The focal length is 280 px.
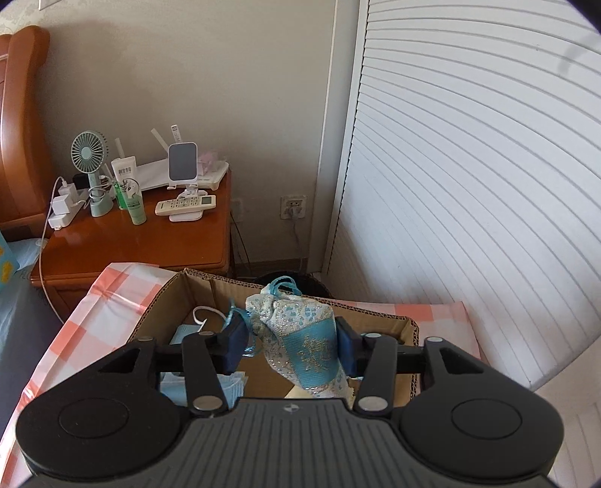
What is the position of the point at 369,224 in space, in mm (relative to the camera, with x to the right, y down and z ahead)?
(194, -82, 678)

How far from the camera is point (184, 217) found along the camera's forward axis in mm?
563

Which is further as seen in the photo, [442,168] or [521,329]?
[442,168]

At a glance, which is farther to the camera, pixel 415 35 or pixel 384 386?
pixel 415 35

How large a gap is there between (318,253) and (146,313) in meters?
0.862

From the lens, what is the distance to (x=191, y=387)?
0.203 feet

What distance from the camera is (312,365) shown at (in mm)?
120

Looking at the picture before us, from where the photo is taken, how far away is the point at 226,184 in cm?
68.5

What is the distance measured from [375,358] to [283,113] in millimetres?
765

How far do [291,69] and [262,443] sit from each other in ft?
2.590

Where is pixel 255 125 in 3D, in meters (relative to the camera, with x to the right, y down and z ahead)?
(-0.099, -0.370, 0.722)

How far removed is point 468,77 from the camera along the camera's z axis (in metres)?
0.268

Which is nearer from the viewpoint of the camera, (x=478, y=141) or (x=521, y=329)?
(x=521, y=329)

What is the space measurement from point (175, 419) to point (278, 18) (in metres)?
0.797

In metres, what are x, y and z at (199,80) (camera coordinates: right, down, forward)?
(-0.241, -0.465, 0.602)

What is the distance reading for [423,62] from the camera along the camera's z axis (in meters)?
0.351

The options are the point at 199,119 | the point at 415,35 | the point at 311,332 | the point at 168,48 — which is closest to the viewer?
the point at 311,332

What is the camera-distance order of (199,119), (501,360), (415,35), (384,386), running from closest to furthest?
(384,386) → (501,360) → (415,35) → (199,119)

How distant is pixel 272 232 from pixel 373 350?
917 millimetres

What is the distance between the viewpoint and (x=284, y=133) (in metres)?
0.752

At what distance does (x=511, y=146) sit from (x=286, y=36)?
24.00 inches

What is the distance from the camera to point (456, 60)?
0.277m

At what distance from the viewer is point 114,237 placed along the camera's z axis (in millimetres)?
518
